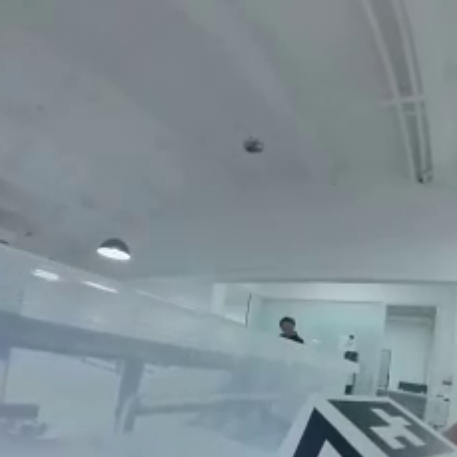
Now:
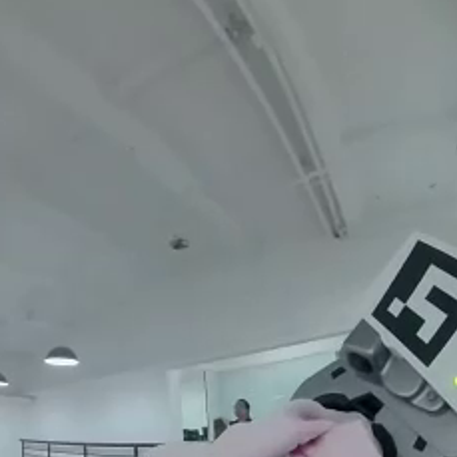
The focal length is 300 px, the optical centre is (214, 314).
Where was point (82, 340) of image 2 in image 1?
[139, 235]
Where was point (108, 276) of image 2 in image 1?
[174, 176]
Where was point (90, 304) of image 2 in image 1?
[151, 203]
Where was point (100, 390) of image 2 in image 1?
[146, 289]
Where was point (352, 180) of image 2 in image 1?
[449, 120]
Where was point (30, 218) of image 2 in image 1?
[105, 103]
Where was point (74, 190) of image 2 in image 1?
[153, 77]
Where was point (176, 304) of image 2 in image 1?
[237, 216]
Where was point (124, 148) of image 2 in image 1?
[212, 38]
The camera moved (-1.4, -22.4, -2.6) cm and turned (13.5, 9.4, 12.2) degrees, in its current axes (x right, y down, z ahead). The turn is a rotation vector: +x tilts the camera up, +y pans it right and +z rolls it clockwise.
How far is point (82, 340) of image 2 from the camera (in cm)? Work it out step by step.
Match in image 1: (139, 235)
Lens distortion: too large to triangulate
Depth ≈ 579.0 cm
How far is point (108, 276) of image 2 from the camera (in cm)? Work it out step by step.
Match in image 1: (174, 176)
Lens distortion: too large to triangulate
Depth ≈ 466.0 cm
